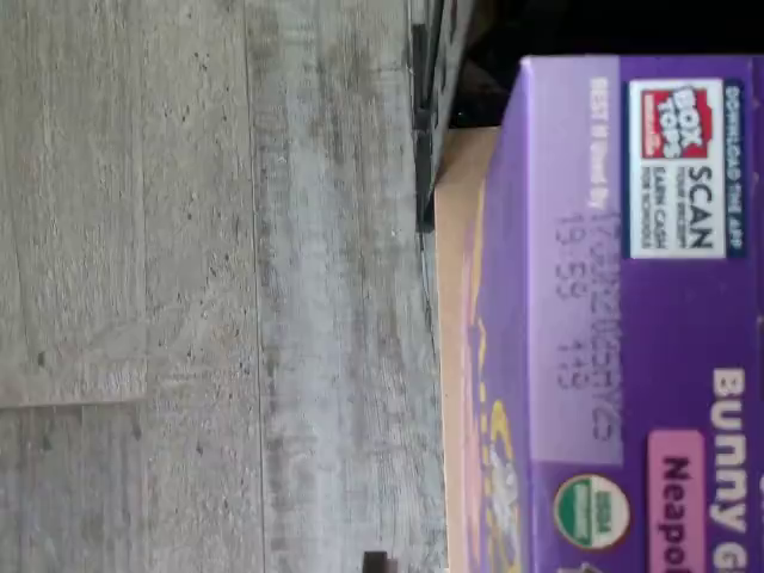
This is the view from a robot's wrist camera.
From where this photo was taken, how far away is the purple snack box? 10.1 centimetres
